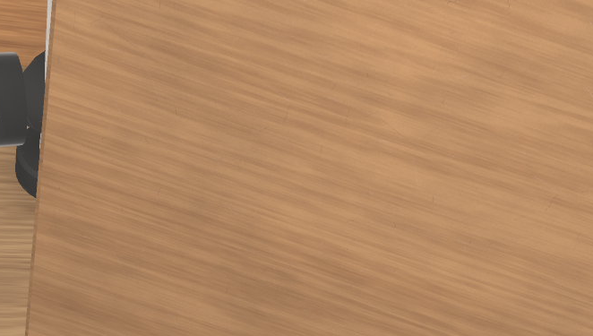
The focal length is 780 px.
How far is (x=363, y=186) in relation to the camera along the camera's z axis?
0.389 metres

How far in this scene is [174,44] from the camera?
35.6 cm

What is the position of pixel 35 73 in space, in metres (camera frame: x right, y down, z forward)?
(-0.242, -0.087, 0.724)

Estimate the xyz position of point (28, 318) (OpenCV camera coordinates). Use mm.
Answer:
(-176, 99, 516)

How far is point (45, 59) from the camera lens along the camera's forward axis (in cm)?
71.5

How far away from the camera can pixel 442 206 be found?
0.387m

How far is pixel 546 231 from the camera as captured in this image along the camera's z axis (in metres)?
0.385

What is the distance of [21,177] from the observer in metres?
0.776

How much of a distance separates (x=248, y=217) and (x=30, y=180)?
1.380 ft

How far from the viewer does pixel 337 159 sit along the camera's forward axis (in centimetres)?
38.1

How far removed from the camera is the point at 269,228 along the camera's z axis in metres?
0.419

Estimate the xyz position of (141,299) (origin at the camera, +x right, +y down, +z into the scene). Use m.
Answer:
(-0.094, 0.080, 0.477)

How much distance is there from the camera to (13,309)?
26.91 inches
